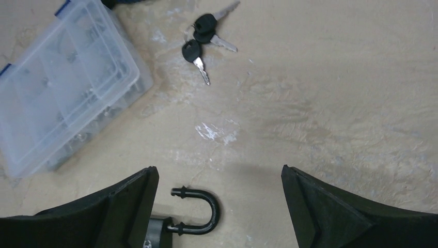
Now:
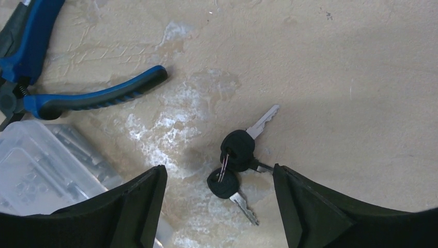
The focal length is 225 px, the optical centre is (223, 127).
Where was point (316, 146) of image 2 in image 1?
[259, 29]
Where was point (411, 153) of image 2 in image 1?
[330, 36]
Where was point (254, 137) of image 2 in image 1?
[218, 21]
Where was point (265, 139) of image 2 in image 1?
[226, 24]
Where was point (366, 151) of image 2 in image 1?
[295, 33]
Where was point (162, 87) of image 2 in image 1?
out of view
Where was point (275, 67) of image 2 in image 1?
out of view
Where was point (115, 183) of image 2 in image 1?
[129, 47]
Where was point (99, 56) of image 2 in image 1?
out of view
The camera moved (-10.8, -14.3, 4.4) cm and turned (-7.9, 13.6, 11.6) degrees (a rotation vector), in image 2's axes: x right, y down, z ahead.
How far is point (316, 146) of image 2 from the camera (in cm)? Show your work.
Same point in image 1: (259, 29)
Lens distortion: small
Without the rotation = (259, 29) rotated by (7.9, -13.6, -11.6) degrees = (181, -11)
Parallax in y = -11 - 146 = -157 px
Pixels from centre = -11 - 127 = -138 px
Depth = (focal length * move down - pixels from centre * move ahead) / parallax = (225 * (-14.3) - (-138) * 4.4) / (-157) = (-3217.5 - (-607.2)) / (-157) = -2610.3 / (-157) = 16.6 cm
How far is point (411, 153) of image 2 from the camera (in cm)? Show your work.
Same point in image 1: (330, 36)
Lens distortion: small
Without the rotation = (330, 36) rotated by (7.9, -13.6, -11.6) degrees = (253, -9)
Parallax in y = -9 - 153 = -162 px
Pixels from centre = -9 - 127 = -136 px
Depth = (focal length * move down - pixels from centre * move ahead) / parallax = (225 * (-14.3) - (-136) * 4.4) / (-162) = (-3217.5 - (-598.4)) / (-162) = -2619.1 / (-162) = 16.2 cm
